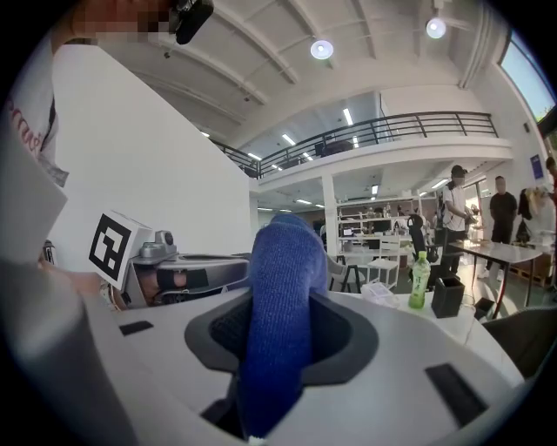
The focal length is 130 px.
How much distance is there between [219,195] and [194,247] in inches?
31.35

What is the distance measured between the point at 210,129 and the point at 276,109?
355.4 cm

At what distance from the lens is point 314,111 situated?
4299 millimetres

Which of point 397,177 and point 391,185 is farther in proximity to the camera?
point 391,185

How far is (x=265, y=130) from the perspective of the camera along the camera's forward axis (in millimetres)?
4430

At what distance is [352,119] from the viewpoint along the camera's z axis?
4.353 metres

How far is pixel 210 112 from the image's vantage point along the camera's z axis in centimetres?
436.9

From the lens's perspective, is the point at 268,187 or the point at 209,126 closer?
the point at 268,187

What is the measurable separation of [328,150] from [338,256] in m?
3.086

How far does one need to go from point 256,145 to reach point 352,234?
248.21 inches

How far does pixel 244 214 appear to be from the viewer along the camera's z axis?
213.1cm

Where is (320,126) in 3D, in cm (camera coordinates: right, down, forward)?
(180.1, -439.8, 509.1)

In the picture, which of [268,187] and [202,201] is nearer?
[202,201]

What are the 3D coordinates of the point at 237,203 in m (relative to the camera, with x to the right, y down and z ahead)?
(-0.706, -0.313, 2.029)

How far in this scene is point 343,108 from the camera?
390.5 cm

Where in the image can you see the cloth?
[279,296]

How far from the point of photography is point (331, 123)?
4787mm

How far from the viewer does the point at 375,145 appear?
2297 mm
